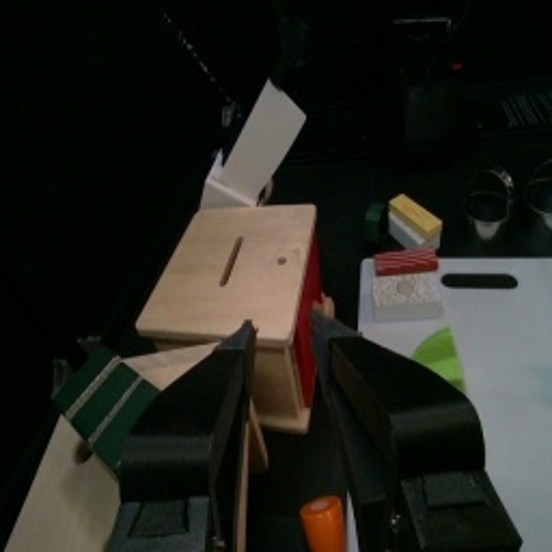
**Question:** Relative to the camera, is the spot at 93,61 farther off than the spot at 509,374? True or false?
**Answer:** True

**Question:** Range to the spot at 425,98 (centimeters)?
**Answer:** 51 cm

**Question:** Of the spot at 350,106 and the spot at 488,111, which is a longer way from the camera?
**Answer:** The spot at 350,106

